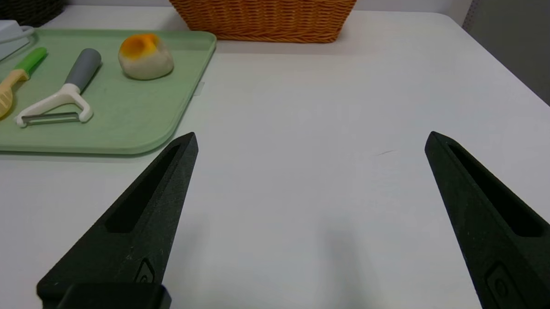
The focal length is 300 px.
[request] how far apart the tray at (126,125) and the bun at (145,56)
[reply] approximately 3.8 in
[request] Depth to the tray at (126,125), please.
[reply] approximately 11.9 in
[request] Distance of the bun at (145,56) from the lens?
[reply] approximately 13.7 in
[request] What's the as-the-crow-flies distance from the point at (223,185) to the point at (172,277)?
[reply] approximately 3.1 in
[request] Depth reading at the point at (153,99)?
[reply] approximately 13.2 in
[request] Calculate the distance from the point at (464,50) to the point at (208,223).
[reply] approximately 17.4 in
